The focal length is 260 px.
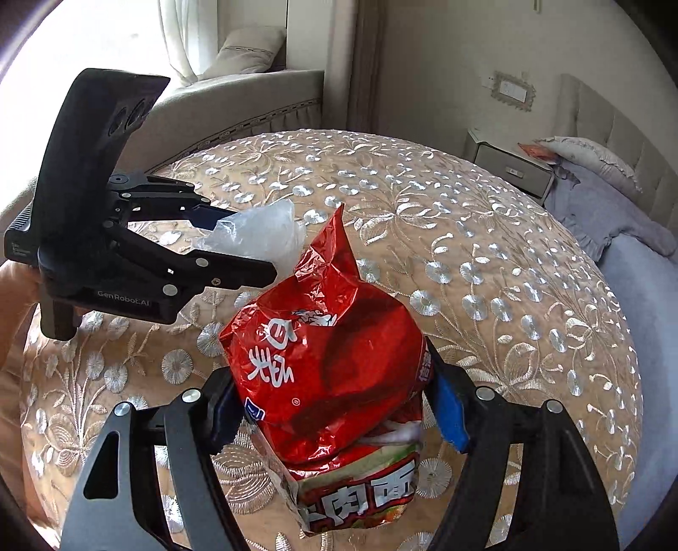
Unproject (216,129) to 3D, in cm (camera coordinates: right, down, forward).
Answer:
(-28.8, -35.7, 49.8)

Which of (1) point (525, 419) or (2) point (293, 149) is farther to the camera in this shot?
(2) point (293, 149)

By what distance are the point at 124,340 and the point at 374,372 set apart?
189 mm

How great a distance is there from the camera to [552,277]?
0.220 metres

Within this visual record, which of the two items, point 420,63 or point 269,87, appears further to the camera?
point 420,63

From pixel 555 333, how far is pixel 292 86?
3.199 feet

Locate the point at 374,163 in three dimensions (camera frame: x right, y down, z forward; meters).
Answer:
(0.055, -0.173, 0.360)

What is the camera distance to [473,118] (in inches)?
46.08

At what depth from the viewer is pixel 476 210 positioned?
0.971 ft

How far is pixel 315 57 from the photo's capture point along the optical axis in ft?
2.810

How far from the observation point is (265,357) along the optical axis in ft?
0.234

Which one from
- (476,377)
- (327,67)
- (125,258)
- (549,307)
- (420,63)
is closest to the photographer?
(125,258)

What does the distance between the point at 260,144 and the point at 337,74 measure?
27.38 inches

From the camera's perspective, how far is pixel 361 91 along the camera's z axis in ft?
3.102

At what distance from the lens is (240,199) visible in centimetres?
27.4

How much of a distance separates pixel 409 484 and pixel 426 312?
0.431 ft

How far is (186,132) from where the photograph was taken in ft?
1.374
